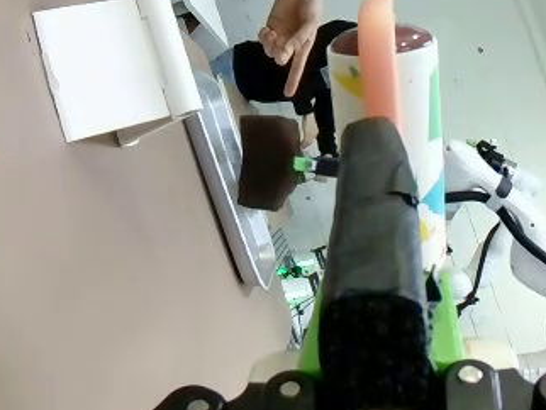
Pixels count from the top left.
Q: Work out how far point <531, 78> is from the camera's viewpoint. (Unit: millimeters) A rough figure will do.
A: 3983
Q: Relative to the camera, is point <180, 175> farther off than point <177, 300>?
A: Yes.
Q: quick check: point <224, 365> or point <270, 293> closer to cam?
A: point <224, 365>
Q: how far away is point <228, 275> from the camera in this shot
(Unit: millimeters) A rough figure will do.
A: 811
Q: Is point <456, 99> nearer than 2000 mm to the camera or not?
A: No.
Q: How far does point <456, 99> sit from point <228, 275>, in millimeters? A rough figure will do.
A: 3620
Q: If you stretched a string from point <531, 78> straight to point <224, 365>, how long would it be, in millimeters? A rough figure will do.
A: 3968
